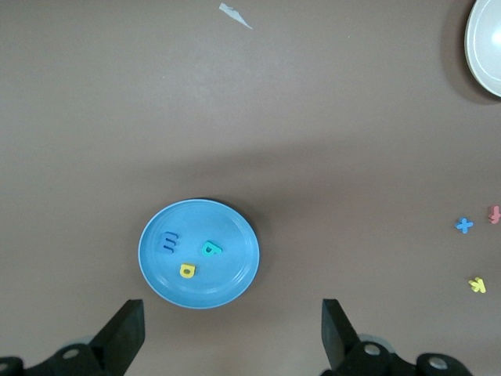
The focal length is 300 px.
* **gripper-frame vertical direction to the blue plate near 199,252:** down
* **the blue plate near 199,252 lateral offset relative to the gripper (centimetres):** left: 8
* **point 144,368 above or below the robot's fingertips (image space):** below
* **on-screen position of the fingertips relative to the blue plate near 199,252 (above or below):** below
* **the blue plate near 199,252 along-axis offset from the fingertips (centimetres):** 35
